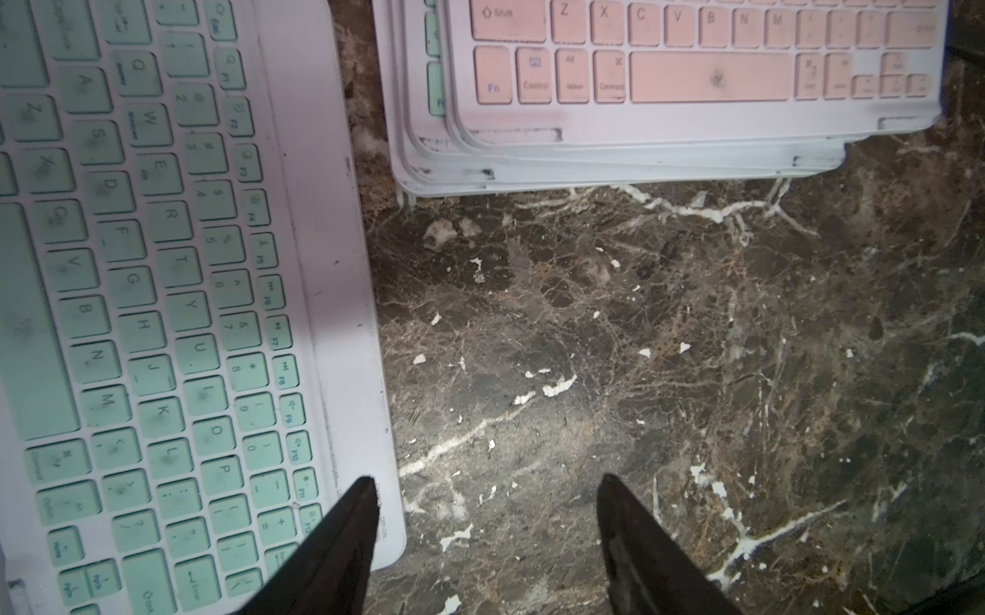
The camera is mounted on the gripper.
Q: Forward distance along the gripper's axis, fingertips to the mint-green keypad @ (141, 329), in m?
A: Roughly 0.056 metres.
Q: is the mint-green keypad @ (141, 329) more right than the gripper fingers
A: No.
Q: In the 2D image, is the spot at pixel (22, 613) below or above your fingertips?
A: Below.
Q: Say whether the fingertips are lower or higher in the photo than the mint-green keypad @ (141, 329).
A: Lower.
